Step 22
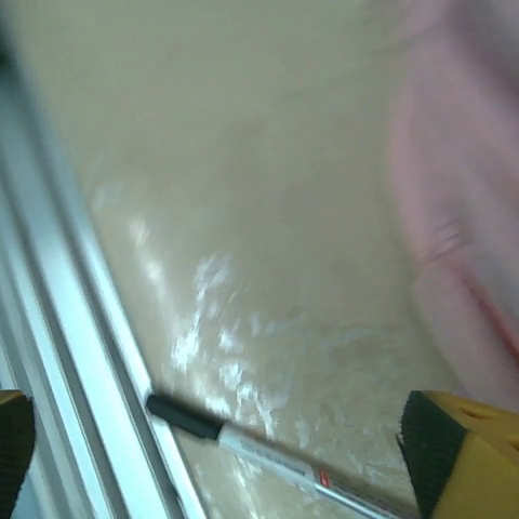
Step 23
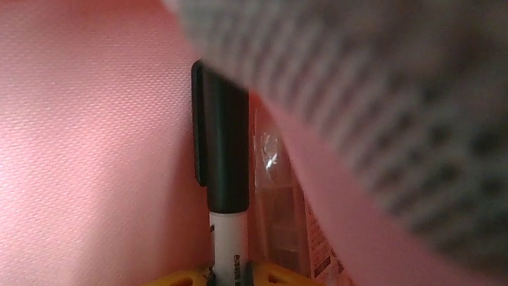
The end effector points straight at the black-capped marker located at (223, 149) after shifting 0.2 centimeters left and 4.1 centimeters up.
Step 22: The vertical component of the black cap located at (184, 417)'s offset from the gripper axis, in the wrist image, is 8.9 centimeters down.
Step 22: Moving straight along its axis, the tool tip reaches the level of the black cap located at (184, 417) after 8.0 centimeters.
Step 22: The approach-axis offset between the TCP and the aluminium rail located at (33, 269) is 15.0 centimeters.
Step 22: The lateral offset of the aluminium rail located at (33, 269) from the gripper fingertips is 10.9 centimeters left.
